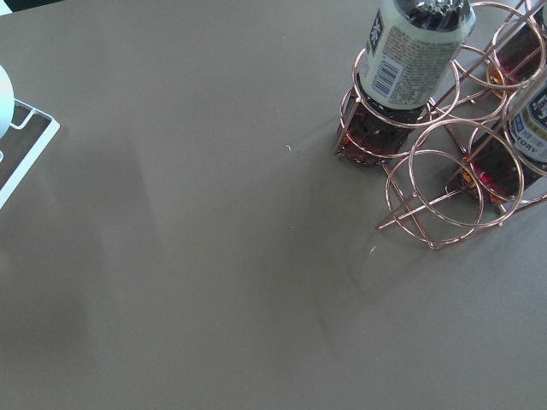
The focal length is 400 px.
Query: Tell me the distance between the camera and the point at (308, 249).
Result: Measured from the camera, the point at (308, 249) is 15.3 inches away.
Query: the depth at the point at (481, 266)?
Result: The estimated depth of the point at (481, 266) from the camera is 15.3 inches.
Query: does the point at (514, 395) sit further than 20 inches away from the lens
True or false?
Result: false
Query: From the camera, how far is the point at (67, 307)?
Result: Seen from the camera, the point at (67, 307) lies at a depth of 14.4 inches.
